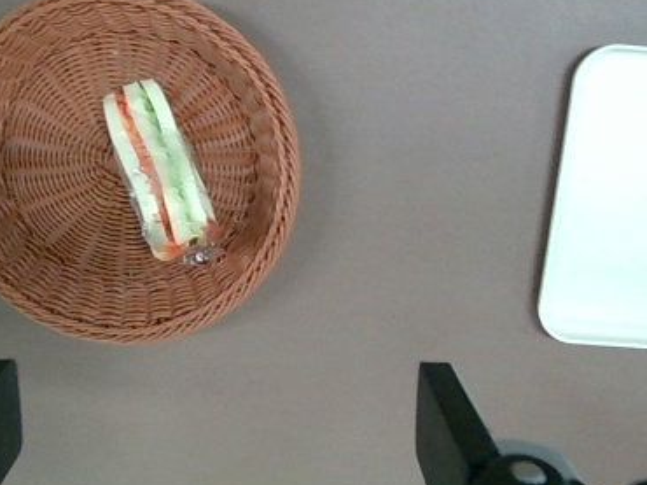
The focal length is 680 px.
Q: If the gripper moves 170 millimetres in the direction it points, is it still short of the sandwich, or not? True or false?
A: true
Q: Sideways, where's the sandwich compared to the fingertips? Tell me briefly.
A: About 71 millimetres to the left, I think.
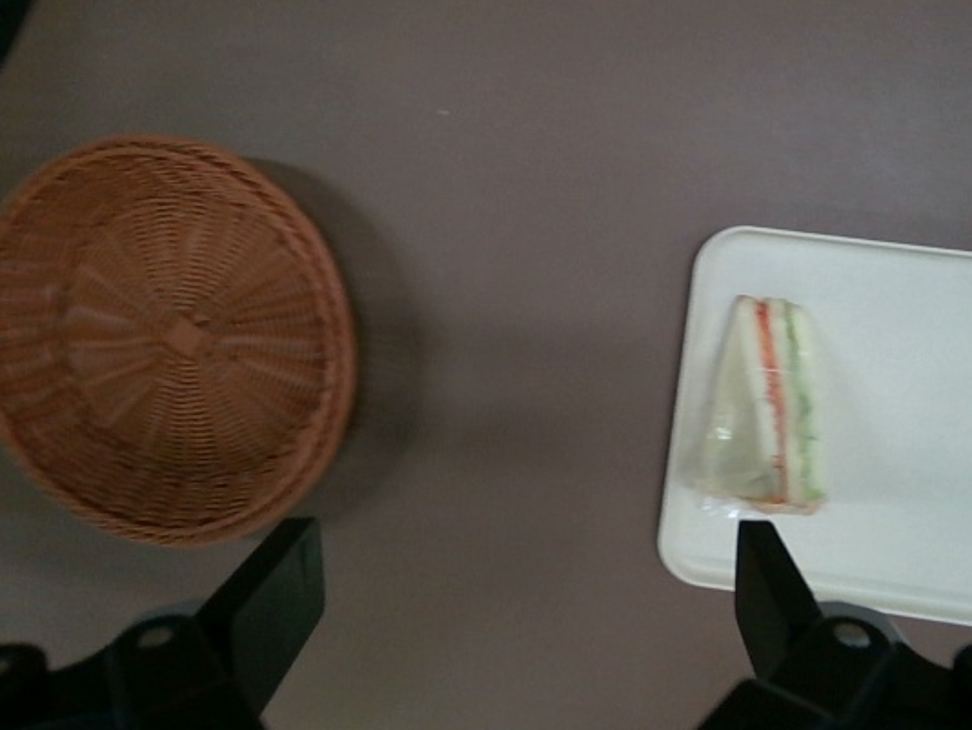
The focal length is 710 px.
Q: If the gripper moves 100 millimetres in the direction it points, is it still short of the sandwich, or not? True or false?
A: true
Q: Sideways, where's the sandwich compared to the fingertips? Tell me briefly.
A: About 142 millimetres to the right, I think.
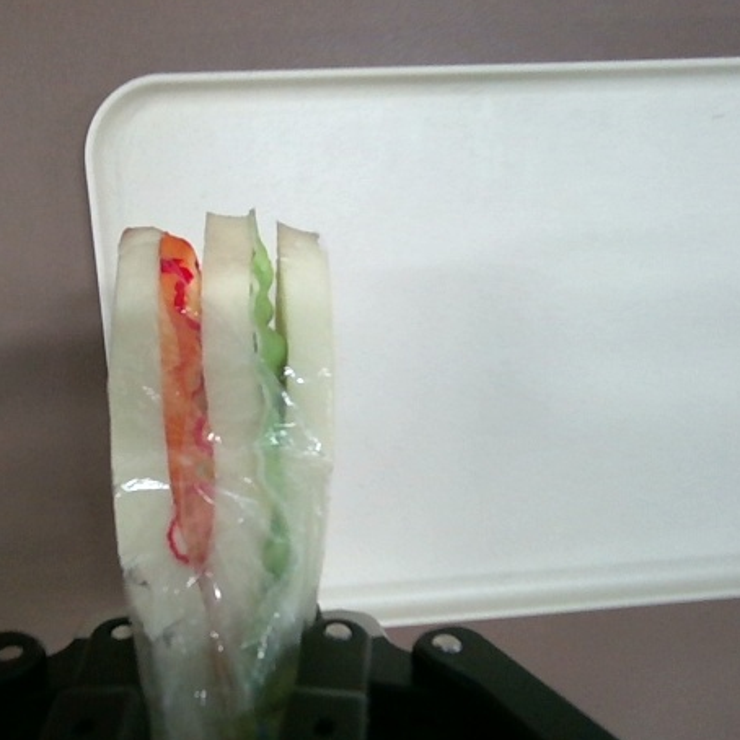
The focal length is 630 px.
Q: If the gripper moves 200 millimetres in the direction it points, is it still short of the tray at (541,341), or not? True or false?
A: false
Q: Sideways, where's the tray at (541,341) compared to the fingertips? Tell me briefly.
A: About 138 millimetres to the right, I think.
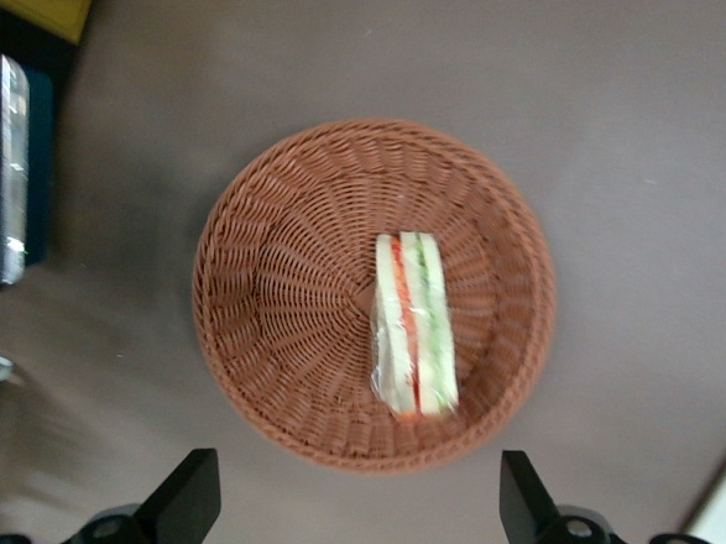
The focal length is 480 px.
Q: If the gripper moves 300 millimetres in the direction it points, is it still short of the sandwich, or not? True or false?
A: false
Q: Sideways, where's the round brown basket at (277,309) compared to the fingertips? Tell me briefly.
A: About 96 millimetres to the left, I think.
